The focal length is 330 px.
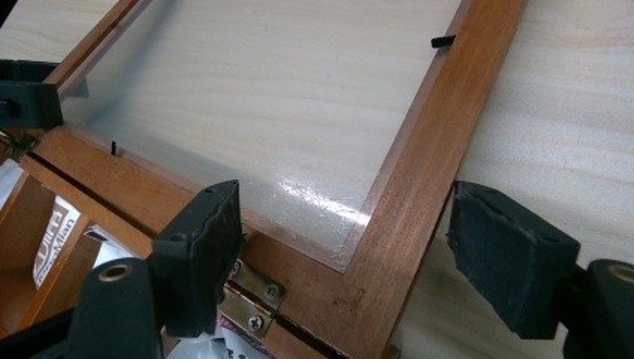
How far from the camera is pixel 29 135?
0.182 metres

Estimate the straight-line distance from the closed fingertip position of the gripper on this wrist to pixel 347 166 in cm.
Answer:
4.1

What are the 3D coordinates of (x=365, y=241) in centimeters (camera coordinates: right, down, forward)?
(1.4, 1.8, 9.2)

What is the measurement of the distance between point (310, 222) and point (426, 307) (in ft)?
0.197

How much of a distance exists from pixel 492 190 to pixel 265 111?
0.129 metres

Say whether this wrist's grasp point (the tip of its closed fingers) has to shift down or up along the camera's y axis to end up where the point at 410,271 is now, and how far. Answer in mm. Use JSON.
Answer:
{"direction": "down", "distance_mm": 18}

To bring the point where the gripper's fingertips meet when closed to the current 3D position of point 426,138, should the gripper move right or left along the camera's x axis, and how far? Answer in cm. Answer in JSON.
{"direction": "right", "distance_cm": 2.6}

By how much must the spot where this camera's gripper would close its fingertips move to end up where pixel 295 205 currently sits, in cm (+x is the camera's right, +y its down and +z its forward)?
(-1.9, 0.6, 4.4)

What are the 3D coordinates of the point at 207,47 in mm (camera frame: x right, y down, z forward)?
(-74, -90, 220)

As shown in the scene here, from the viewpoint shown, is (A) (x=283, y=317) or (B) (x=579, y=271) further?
(A) (x=283, y=317)

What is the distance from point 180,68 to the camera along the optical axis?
22.5cm

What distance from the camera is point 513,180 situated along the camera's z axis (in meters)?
0.123

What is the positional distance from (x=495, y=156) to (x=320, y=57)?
103mm

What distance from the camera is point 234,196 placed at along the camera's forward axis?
87mm

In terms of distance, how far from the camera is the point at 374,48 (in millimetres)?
166

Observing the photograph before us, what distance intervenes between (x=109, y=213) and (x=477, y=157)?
0.491 ft

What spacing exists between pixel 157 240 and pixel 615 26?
17.4cm

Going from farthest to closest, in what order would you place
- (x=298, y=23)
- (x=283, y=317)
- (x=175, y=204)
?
(x=298, y=23), (x=175, y=204), (x=283, y=317)

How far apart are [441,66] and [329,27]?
0.091 meters

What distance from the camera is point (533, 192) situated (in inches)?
4.70

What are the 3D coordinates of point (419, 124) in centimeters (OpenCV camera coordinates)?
(3.3, -1.7, 10.4)

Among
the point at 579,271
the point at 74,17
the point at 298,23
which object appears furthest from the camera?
the point at 74,17

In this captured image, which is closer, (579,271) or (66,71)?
(579,271)

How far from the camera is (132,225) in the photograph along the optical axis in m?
0.126

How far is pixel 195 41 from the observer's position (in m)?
0.228

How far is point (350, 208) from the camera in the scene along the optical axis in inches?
5.72

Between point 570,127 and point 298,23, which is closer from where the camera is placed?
point 570,127
